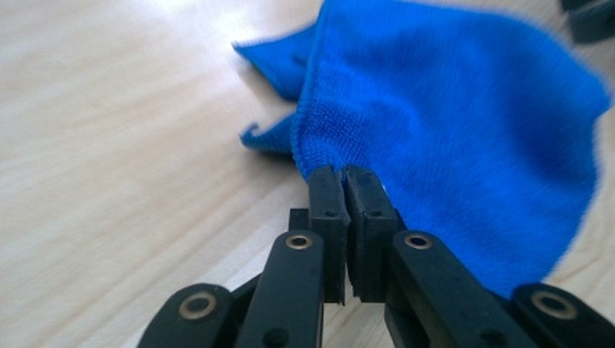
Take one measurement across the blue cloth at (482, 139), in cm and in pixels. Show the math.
Actual size ≈ 18.0 cm
Edge pixels: (299, 32), (588, 202)
Size in pixels = sqrt((588 - 299)^2 + (202 - 32)^2) = 335 px
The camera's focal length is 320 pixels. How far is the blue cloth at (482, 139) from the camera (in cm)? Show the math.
Depth = focal length * actual size / size in pixels = 320 * 18.0 / 335 = 17.2 cm
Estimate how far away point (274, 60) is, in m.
0.193
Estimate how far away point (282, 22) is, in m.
0.232
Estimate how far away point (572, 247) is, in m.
0.139
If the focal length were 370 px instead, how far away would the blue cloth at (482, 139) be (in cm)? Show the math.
Depth = focal length * actual size / size in pixels = 370 * 18.0 / 335 = 19.9 cm
